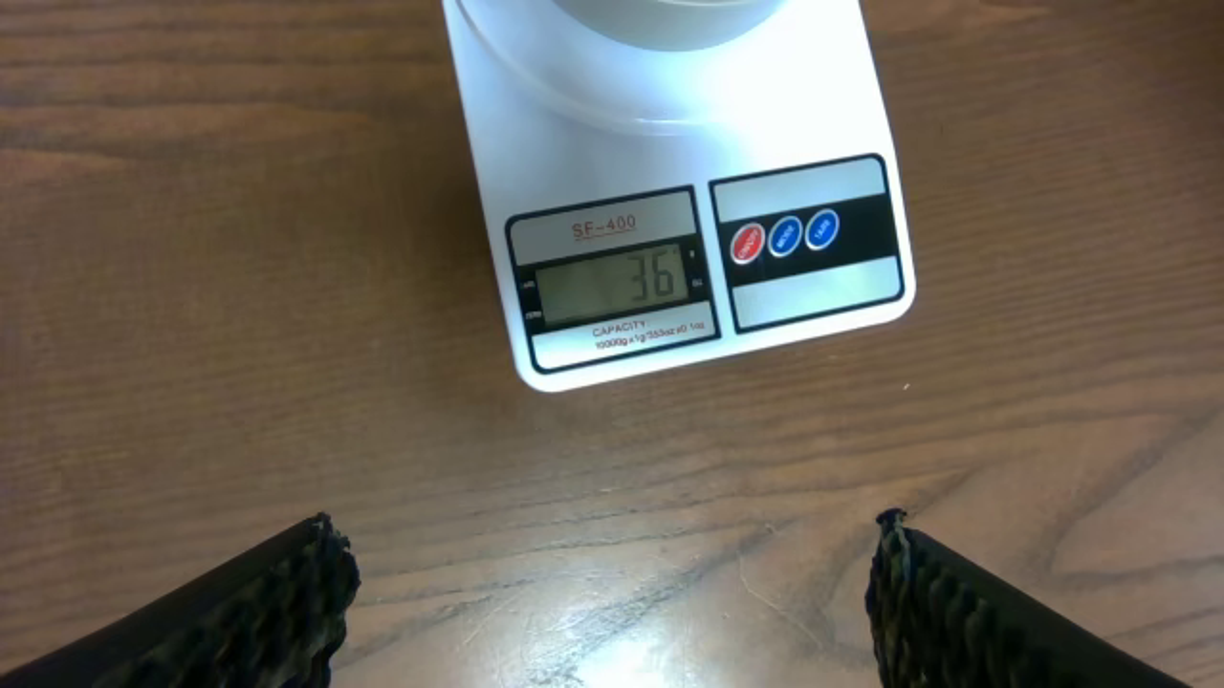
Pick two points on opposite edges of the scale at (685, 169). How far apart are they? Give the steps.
Real span: about 15.0 cm
Edge pixels: (483, 199), (886, 120)
Apparent span = sqrt((886 - 483)^2 + (199 - 120)^2) = 411 px
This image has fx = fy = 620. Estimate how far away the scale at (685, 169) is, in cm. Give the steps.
Depth = focal length * real span / apparent span = 620 * 15.0 / 411 = 22.6 cm
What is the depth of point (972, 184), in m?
0.254
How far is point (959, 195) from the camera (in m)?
0.253
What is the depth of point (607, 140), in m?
0.215
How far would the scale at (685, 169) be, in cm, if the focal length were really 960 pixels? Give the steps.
Depth = focal length * real span / apparent span = 960 * 15.0 / 411 = 35.0 cm
